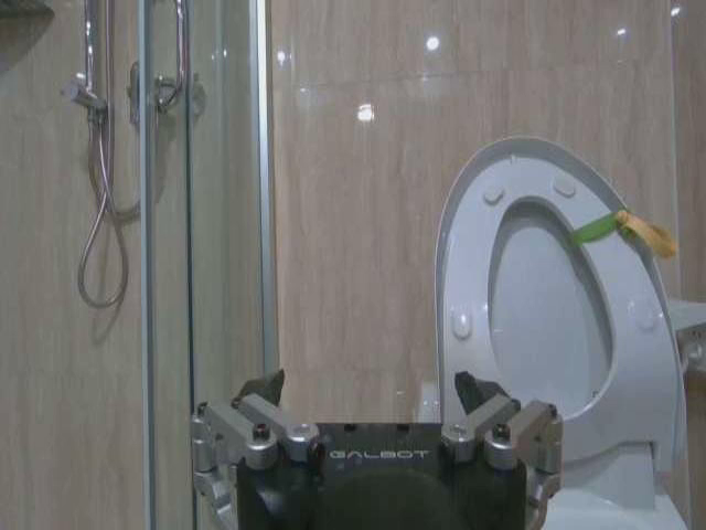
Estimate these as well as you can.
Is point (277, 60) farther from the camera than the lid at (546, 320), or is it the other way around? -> point (277, 60)
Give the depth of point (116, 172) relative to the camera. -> 1066 millimetres
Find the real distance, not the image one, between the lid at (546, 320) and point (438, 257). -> 222 millimetres
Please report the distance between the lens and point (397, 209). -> 998 millimetres
